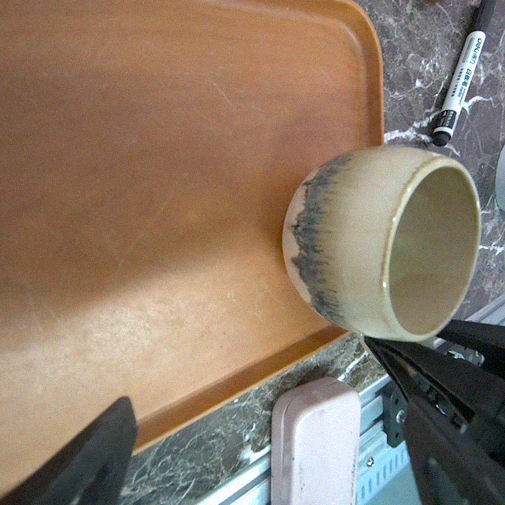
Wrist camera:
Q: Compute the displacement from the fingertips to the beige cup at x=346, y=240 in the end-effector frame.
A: right by 36 millimetres, then up by 34 millimetres, then forward by 56 millimetres
